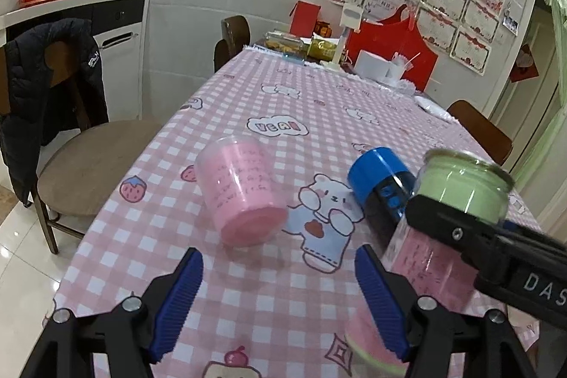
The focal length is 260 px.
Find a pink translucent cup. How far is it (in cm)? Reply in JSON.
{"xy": [239, 191], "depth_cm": 18.2}
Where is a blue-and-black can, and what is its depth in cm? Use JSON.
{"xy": [382, 191], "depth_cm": 24.2}
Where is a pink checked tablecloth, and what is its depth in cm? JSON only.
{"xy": [275, 303], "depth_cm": 17.7}
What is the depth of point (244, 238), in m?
0.195
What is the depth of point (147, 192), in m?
0.221
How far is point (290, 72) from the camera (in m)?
0.640
